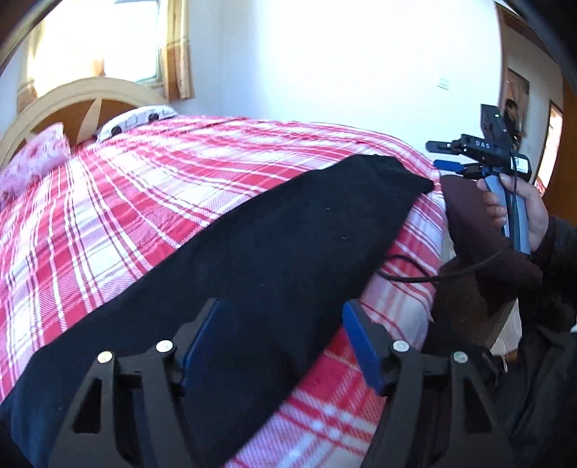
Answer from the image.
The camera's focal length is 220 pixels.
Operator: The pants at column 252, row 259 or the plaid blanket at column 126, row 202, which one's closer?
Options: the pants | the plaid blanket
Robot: the pants
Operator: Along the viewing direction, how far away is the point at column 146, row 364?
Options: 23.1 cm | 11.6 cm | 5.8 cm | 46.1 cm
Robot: 5.8 cm
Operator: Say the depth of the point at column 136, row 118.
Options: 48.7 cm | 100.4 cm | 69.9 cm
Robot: 100.4 cm
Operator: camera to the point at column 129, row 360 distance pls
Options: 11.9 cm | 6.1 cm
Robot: 6.1 cm
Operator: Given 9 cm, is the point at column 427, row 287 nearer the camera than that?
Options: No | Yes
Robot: No
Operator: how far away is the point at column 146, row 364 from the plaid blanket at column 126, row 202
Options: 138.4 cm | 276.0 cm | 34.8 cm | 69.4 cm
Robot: 34.8 cm
